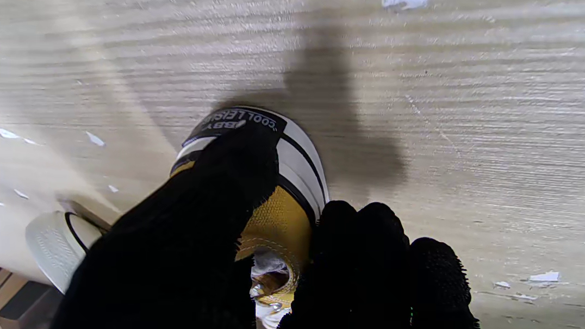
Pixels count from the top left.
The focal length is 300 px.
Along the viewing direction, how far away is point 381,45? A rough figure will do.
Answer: About 98 mm.
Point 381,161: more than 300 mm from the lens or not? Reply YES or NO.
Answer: NO
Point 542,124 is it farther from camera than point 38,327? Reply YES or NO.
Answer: NO
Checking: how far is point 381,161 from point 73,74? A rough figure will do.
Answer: About 151 mm.
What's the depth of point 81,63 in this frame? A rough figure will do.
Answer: Depth: 135 mm.
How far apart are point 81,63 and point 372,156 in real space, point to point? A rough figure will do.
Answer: Estimated: 139 mm.
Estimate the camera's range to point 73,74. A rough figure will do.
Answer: It's about 142 mm away.
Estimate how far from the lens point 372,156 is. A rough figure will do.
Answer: 136 mm or so.
